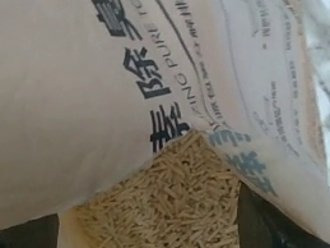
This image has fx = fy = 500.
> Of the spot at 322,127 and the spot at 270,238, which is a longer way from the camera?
the spot at 322,127
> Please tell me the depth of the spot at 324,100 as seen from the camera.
30 centimetres
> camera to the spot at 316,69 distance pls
30 centimetres
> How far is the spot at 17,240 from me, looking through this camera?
11 centimetres
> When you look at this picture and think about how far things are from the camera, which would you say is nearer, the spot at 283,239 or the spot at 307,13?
the spot at 283,239
